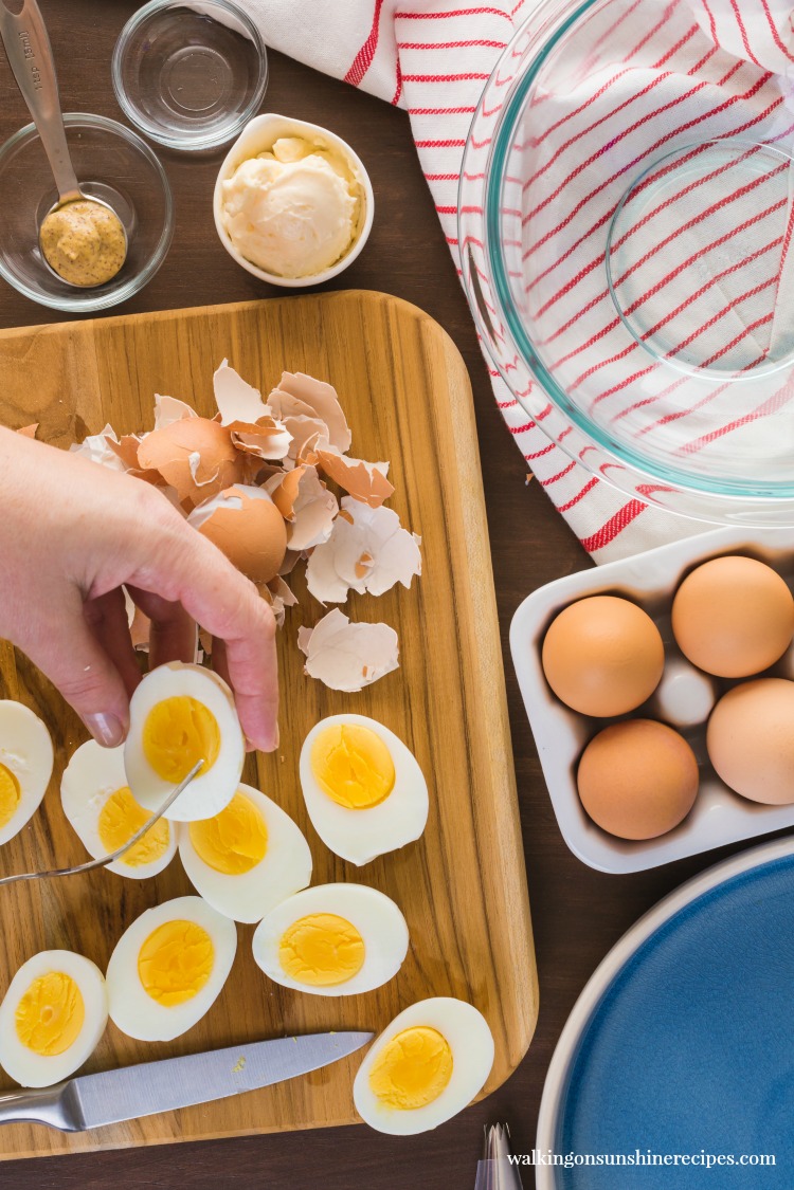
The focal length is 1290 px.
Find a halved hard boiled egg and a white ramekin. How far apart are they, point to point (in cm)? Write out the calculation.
Halved hard boiled egg: pixel (332, 940), depth: about 48.4 cm
White ramekin: pixel (265, 142), depth: about 46.7 cm
Gap across the image: about 29.6 cm
Depth gap = 48.4 - 46.7 = 1.7 cm
Total distance = sqrt(gap across the image^2 + depth gap^2) = sqrt(29.6^2 + 1.7^2) = 29.6 cm
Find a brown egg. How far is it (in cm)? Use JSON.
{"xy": [602, 656], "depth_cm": 44.3}
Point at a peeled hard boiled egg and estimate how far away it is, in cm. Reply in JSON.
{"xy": [362, 788], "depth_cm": 48.0}
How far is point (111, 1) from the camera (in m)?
0.492
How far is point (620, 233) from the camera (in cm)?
45.0
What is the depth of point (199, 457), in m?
0.452
